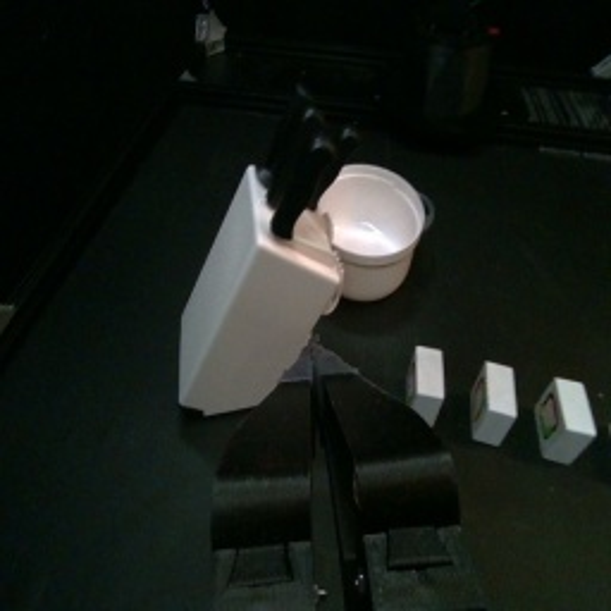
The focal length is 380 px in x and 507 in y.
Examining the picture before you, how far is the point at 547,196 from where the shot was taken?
0.464 metres

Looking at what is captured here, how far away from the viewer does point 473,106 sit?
524 millimetres

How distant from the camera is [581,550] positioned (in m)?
0.259

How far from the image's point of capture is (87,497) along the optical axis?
26.9 cm

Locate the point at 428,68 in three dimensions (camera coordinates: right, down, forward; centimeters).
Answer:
(16.6, -24.7, 50.8)

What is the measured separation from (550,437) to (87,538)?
344 mm

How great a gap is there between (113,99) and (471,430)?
1.677ft

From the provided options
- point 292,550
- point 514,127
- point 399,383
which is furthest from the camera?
point 514,127

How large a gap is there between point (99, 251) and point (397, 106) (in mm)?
425

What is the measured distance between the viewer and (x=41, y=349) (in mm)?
333

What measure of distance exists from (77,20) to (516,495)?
0.561 m

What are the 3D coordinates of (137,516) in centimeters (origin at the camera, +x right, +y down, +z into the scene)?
(-12.1, 11.1, 26.4)

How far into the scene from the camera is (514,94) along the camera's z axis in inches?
23.70

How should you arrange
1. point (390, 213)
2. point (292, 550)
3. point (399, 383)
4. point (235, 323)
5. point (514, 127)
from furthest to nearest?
point (514, 127) > point (390, 213) > point (399, 383) > point (235, 323) > point (292, 550)

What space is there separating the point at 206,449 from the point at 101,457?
8.0 centimetres

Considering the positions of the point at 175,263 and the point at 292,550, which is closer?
the point at 292,550

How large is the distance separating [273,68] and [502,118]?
38.6 centimetres

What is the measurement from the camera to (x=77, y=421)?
299mm

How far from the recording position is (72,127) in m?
0.425

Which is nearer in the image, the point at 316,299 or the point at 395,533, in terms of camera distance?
the point at 395,533

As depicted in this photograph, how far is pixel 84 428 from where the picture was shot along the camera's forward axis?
11.67 inches

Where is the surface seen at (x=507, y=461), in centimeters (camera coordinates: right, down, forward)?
(15.6, 9.0, 29.0)

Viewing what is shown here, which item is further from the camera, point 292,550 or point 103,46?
point 103,46
